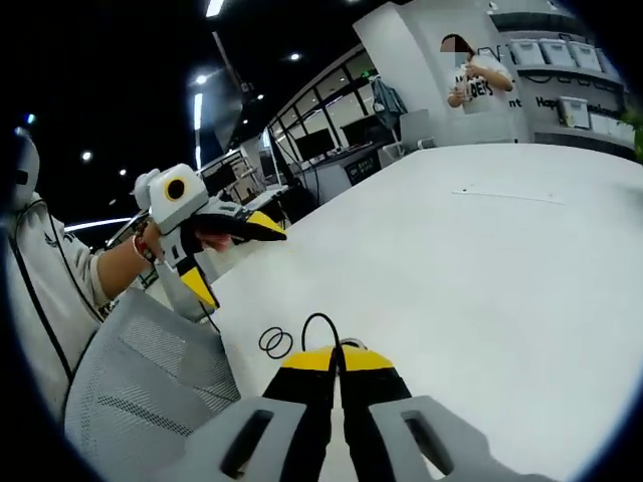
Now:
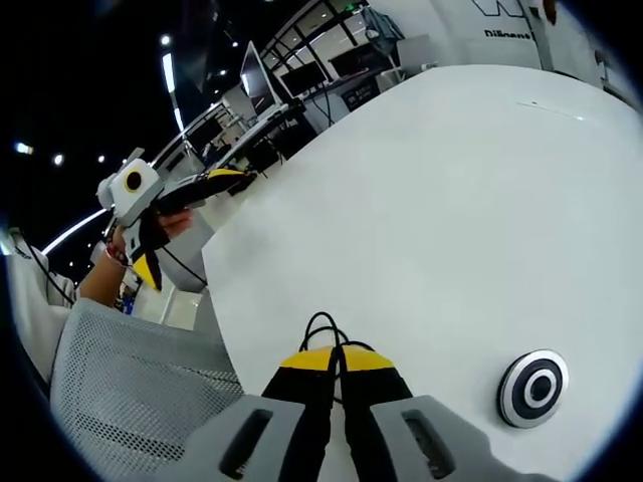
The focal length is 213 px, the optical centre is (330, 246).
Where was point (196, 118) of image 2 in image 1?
[213, 160]
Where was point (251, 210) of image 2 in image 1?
[251, 264]
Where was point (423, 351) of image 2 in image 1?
[311, 336]
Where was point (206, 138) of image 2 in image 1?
[220, 184]
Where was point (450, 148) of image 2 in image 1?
[373, 239]
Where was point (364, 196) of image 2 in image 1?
[314, 266]
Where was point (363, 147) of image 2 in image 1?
[328, 232]
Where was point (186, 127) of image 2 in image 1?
[203, 166]
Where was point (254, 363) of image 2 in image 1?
[238, 342]
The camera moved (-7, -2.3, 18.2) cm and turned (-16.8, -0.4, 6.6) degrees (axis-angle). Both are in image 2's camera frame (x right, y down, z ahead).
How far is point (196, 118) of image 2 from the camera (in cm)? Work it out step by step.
In image 1: (213, 160)
Lens distortion: too large to triangulate
Estimated depth ≈ 389.3 cm
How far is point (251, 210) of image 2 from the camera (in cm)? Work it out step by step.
In image 1: (251, 264)
Lens distortion: small
With the camera's turn undone = (251, 264) rotated by (16.8, 0.4, -6.6) degrees = (251, 210)
Shift in x = 251 - 251 = 0 px, too small to triangulate
Estimated depth ≈ 38.8 cm
